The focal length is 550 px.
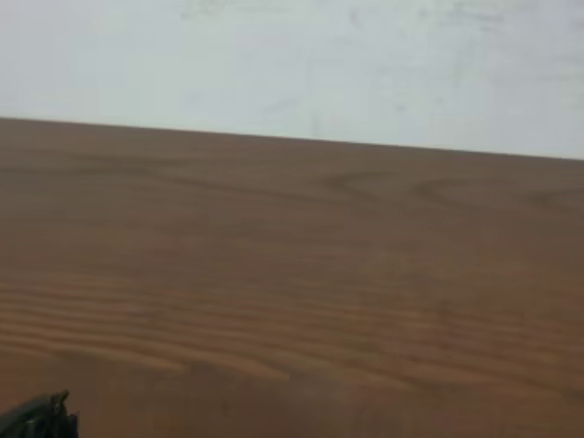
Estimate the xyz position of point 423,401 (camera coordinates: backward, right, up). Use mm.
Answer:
(-305, 75, -104)

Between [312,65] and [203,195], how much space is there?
0.19 metres

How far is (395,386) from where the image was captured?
1.036 ft

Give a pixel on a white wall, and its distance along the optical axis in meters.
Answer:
(361, 28), 0.560 meters

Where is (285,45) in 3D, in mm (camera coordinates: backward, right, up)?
(-581, -5, 180)

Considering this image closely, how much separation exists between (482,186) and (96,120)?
43.4 centimetres

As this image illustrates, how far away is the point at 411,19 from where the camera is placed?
548mm

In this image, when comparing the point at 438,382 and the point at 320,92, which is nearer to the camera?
the point at 438,382

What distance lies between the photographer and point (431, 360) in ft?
1.09

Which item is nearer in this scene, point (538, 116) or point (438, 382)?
point (438, 382)

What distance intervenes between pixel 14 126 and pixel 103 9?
0.546ft

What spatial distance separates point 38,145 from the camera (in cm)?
60.2

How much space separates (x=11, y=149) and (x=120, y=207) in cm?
18.1

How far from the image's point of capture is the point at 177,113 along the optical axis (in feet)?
2.09

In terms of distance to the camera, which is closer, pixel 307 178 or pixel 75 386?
pixel 75 386

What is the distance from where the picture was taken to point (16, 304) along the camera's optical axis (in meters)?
0.38

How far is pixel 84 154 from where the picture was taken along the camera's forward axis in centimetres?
58.3

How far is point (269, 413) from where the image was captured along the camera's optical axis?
302 mm
